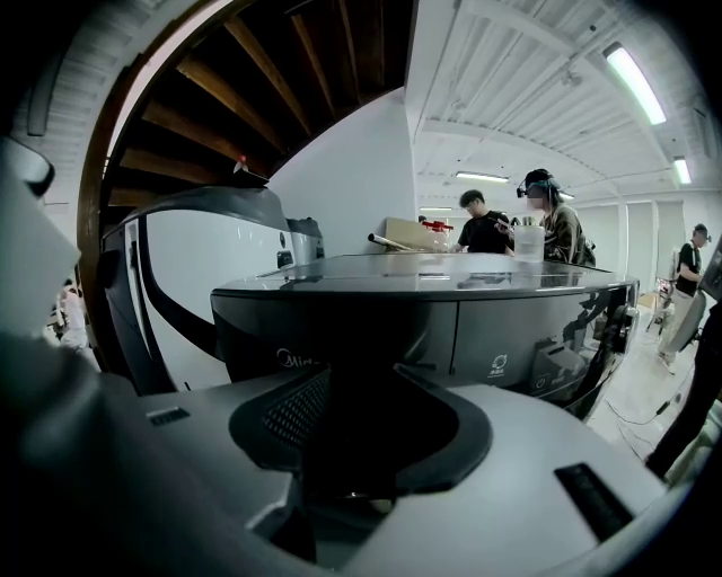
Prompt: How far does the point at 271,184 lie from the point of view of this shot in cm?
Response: 136 cm.

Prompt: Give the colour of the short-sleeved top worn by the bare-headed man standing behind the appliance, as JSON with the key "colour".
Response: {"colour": "black"}

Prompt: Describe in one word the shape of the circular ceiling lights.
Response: Elongated

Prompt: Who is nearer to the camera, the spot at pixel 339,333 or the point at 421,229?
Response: The spot at pixel 339,333.

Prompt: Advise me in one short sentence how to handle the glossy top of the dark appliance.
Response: Touch it gently and avoid dragging hard objects across it, so it doesn't get scratched.

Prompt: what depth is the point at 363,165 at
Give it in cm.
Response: 134 cm.

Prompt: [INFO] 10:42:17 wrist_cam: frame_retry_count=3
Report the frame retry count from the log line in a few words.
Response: 3 retries

